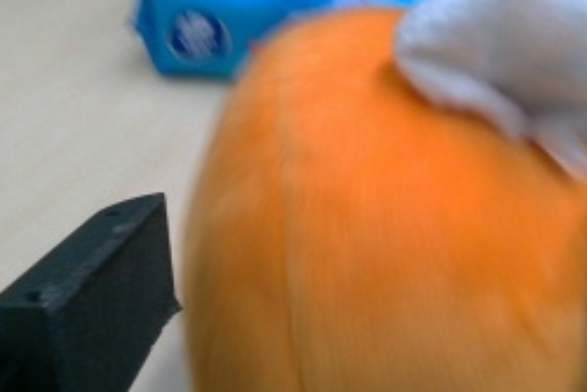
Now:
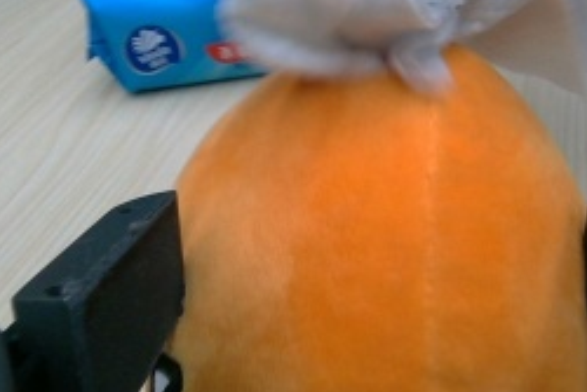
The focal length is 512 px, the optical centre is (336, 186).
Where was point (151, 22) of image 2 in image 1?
[205, 10]
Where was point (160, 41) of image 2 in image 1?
[208, 29]
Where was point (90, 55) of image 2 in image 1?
[133, 28]
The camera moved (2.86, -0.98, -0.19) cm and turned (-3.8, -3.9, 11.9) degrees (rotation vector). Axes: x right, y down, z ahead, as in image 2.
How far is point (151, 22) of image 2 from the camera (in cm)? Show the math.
In image 1: (205, 10)
Lens distortion: small
Corrected for the turn = (205, 10) rotated by (3.8, 3.9, -11.9) degrees = (202, 3)
Parallax in x = 202 - 151 = 51 px
Pixels from centre = 202 - 336 = -134 px
Depth = (focal length × move right - pixels from centre × move ahead) / parallax = (512 × 2.86 - (-134) × (-0.19)) / 51 = (1464.32 - 25.46) / 51 = 1438.86 / 51 = 28.2 cm
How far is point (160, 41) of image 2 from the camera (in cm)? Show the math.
In image 1: (208, 29)
Lens distortion: small
Corrected for the turn = (208, 29) rotated by (3.8, 3.9, -11.9) degrees = (209, 21)
Parallax in x = 209 - 160 = 49 px
Pixels from centre = 209 - 336 = -127 px
Depth = (focal length × move right - pixels from centre × move ahead) / parallax = (512 × 2.86 - (-127) × (-0.19)) / 49 = (1464.32 - 24.13) / 49 = 1440.19 / 49 = 29.4 cm
